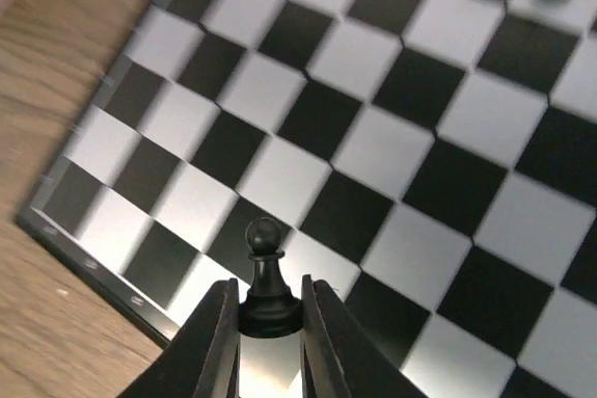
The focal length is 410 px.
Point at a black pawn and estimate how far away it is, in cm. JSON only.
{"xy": [270, 312], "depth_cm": 8.4}
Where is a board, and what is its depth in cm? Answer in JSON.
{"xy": [402, 112], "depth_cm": 17.6}
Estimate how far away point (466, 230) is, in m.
0.159
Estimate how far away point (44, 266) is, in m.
0.226
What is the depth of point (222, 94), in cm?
20.1
